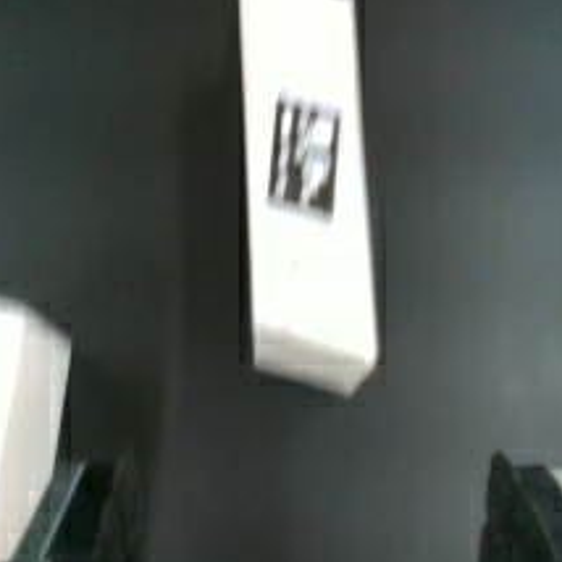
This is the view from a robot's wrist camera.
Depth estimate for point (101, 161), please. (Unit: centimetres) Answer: 16.0 cm.
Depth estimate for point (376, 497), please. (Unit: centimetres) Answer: 14.5 cm.
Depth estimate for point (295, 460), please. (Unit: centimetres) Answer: 14.6 cm.
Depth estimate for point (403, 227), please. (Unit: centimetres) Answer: 16.1 cm.
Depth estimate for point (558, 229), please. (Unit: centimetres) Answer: 16.4 cm.
